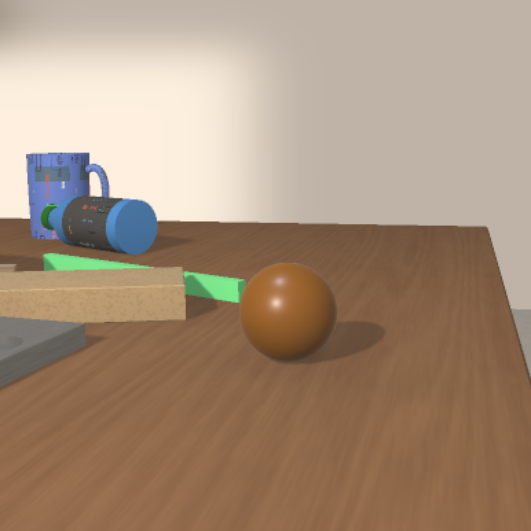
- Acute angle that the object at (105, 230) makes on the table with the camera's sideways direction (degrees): 41°
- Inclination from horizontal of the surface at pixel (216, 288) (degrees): 90°
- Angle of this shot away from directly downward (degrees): 80°
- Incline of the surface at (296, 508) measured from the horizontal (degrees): 0°
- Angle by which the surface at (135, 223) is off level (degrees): 90°
